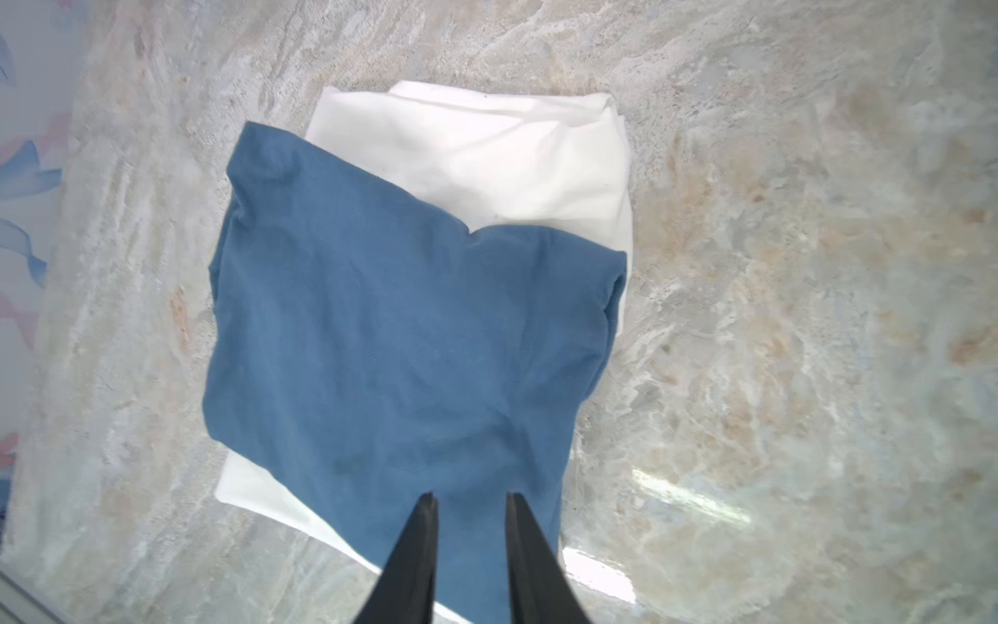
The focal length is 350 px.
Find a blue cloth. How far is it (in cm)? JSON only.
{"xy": [410, 356], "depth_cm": 20.3}
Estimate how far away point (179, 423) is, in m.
0.31
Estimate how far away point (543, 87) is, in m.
0.23
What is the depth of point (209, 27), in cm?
31.1
